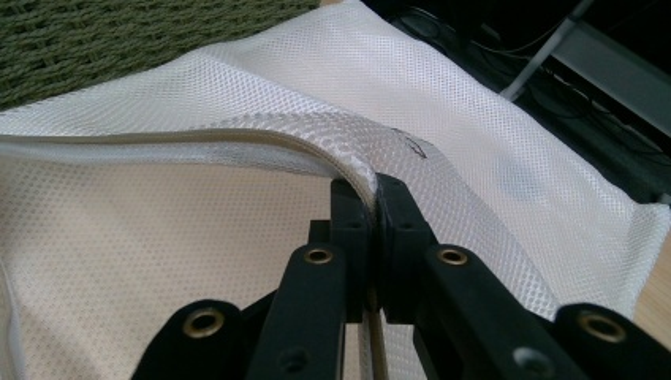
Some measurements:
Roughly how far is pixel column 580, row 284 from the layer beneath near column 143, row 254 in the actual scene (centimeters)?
Around 31.0 centimetres
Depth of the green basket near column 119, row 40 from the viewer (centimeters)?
Around 23.7 centimetres
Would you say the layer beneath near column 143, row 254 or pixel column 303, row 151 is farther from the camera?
The layer beneath near column 143, row 254
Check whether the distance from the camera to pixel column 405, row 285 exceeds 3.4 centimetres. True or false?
True
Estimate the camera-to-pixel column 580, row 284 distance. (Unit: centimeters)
Around 26.2 centimetres
